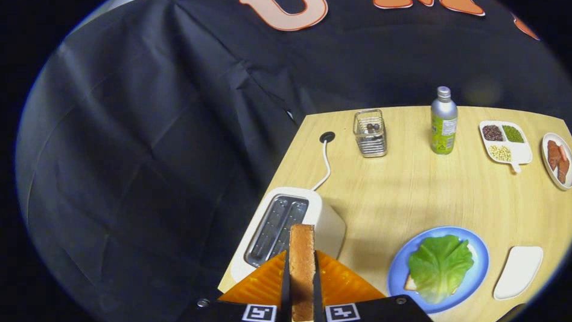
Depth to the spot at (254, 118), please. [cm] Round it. About 98 centimeters.
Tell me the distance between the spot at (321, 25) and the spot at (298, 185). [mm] About 642 millimeters.
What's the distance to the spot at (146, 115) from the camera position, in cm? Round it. About 61 centimeters.
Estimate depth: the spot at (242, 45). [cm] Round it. About 79 centimeters.
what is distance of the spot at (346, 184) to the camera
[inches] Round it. About 20 inches.
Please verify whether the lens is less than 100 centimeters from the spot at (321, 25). Yes.
